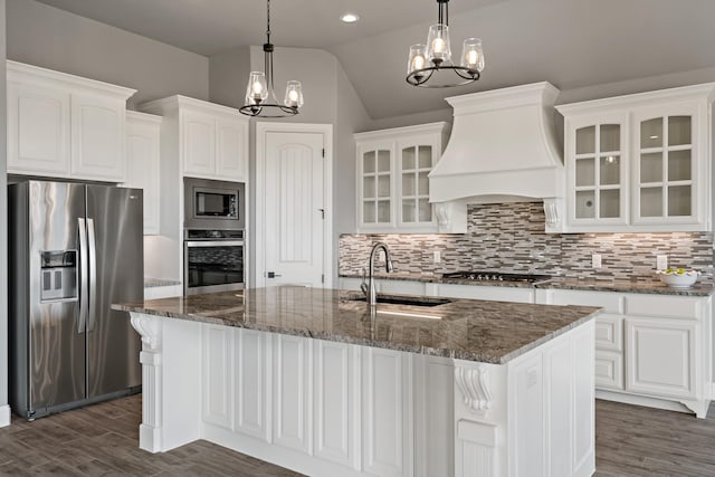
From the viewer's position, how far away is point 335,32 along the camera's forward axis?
205 inches

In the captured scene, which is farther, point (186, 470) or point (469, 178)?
point (469, 178)

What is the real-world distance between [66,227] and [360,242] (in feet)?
10.0

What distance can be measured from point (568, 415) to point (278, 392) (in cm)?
151

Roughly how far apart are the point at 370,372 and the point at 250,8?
131 inches

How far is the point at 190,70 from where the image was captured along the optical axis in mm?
5766

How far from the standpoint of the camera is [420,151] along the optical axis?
5609mm

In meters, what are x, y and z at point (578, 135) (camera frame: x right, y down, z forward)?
(1.86, -0.87, 4.68)

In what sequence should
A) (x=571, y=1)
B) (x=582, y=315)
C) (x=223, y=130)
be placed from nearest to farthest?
(x=582, y=315)
(x=571, y=1)
(x=223, y=130)

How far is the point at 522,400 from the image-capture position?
2.19 m

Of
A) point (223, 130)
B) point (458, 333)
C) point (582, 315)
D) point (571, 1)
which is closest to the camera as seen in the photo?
point (458, 333)

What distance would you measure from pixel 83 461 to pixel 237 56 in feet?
13.2

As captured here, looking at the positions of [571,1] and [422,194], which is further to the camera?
[422,194]

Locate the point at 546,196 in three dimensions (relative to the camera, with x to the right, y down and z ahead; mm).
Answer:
(1594, -357, 4668)

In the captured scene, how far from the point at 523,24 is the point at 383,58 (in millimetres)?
1398

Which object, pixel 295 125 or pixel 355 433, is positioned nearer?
pixel 355 433

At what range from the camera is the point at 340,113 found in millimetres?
5754

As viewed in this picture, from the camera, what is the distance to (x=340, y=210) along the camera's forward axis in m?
5.80

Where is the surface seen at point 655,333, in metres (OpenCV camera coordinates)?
(2.19, 0.70, 4.08)

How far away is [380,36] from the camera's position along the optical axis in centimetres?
523

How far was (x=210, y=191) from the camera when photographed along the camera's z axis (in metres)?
5.17

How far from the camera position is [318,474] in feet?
9.59

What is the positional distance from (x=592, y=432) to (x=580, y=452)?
0.23m
